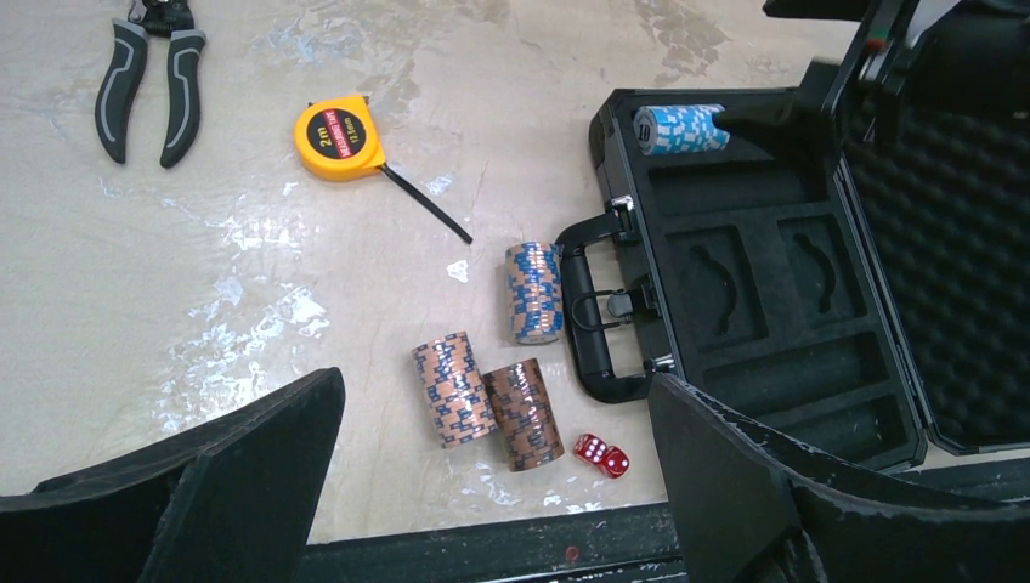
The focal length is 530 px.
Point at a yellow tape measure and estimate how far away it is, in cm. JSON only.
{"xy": [334, 132], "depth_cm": 37.0}
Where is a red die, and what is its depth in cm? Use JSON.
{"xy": [592, 448], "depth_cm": 37.4}
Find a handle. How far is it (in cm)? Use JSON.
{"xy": [123, 78], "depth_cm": 34.9}
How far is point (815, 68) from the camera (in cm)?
22.3
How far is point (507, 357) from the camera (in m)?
0.389
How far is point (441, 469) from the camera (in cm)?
35.8
